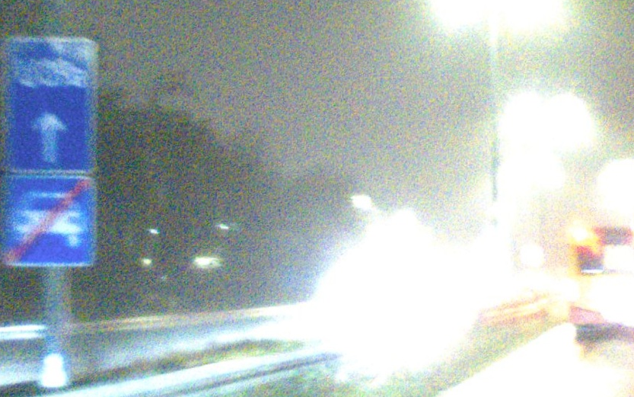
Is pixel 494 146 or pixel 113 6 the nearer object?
pixel 113 6

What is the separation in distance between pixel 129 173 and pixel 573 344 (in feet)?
91.8

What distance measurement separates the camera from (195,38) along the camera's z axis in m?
8.81

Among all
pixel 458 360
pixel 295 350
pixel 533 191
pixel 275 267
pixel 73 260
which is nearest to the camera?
pixel 73 260

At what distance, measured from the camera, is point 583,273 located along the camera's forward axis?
35.0 meters

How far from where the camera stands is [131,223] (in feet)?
28.5

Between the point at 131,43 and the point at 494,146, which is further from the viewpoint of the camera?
the point at 494,146

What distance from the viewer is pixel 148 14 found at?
886 cm

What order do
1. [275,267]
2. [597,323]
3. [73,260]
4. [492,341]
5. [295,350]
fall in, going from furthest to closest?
[275,267] → [597,323] → [492,341] → [295,350] → [73,260]

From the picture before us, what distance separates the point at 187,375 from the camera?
10189 mm

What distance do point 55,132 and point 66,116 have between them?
134mm

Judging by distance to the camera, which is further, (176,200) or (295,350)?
(295,350)

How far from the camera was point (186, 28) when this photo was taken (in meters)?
8.73

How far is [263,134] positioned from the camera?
8.74 meters

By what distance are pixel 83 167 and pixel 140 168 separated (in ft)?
1.30

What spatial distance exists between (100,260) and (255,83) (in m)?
1.59

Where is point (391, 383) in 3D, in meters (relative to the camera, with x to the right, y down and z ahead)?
(1.06, 2.49, 17.26)

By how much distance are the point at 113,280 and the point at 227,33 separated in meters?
1.83

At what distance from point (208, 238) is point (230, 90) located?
1016mm

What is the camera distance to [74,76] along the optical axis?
869 cm

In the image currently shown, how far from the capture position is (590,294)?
114 feet

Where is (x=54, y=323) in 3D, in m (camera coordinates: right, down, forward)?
(-8.16, 3.72, 38.50)

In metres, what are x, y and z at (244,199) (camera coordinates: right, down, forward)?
(-0.52, 0.00, 8.81)
